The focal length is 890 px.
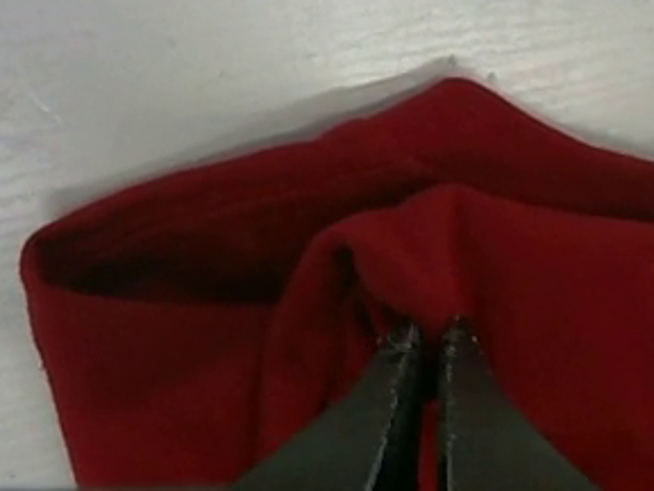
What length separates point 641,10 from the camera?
0.581 ft

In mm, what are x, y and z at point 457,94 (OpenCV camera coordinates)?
(26, -30, 175)

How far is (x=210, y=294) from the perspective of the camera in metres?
0.182

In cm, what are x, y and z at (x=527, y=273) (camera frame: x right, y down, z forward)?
(3.9, 0.6, 16.8)

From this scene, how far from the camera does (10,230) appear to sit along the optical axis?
17.6 centimetres

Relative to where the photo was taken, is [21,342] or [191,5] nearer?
[191,5]

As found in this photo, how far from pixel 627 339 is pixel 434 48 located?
0.069 metres

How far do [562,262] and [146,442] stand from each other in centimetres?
8.8

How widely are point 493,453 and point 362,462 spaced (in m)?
0.014

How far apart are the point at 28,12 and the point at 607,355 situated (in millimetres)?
122

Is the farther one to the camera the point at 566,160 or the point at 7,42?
the point at 566,160

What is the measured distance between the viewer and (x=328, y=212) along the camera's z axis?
178 millimetres

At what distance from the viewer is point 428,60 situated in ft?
0.574

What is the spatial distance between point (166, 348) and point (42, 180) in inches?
1.52

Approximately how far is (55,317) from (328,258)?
0.051m

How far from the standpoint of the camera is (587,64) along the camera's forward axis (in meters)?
0.180

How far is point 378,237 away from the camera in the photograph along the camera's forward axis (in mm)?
167

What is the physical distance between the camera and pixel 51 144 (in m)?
0.171

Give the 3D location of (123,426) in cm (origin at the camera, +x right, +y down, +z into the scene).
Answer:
(-3.8, 3.4, 17.8)

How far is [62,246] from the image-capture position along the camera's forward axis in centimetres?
17.4
